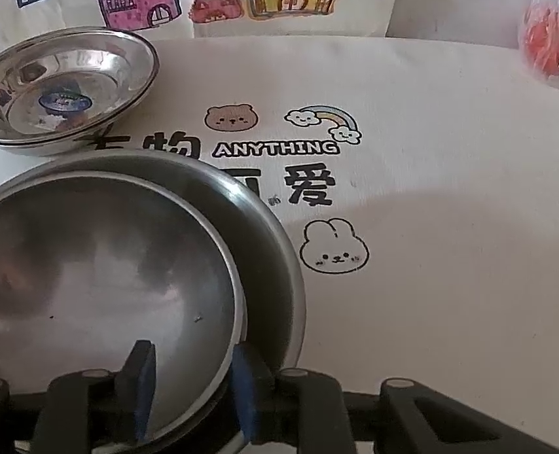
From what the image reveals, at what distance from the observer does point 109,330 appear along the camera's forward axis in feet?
0.542

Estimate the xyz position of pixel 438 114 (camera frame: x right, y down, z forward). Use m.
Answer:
(0.133, -0.091, 0.378)

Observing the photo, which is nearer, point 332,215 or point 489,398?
point 489,398

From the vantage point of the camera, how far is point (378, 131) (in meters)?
0.358

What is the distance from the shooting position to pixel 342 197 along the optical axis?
312mm

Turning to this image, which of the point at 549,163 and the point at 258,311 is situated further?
the point at 549,163

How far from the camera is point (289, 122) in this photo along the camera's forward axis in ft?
1.170

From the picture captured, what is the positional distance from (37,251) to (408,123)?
11.44 inches

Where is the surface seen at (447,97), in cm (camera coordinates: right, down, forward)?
(14.9, -11.0, 39.4)

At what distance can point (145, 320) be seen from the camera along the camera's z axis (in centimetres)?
16.6

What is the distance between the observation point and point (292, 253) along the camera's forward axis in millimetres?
175

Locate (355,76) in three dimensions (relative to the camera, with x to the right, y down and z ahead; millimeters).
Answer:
(69, -128, 403)

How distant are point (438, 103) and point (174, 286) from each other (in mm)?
306

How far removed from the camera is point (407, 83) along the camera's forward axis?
0.403 meters

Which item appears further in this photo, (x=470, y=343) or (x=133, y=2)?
(x=133, y=2)

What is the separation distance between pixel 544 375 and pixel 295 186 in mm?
195

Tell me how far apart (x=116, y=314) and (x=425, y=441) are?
0.129m

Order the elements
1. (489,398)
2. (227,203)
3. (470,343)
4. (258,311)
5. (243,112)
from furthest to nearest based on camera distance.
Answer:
(243,112) → (470,343) → (489,398) → (227,203) → (258,311)

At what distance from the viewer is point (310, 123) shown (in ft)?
1.173

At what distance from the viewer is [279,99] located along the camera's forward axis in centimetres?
37.5

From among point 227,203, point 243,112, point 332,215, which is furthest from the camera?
point 243,112

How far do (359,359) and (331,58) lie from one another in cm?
28.1

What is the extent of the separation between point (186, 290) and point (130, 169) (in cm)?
6.3
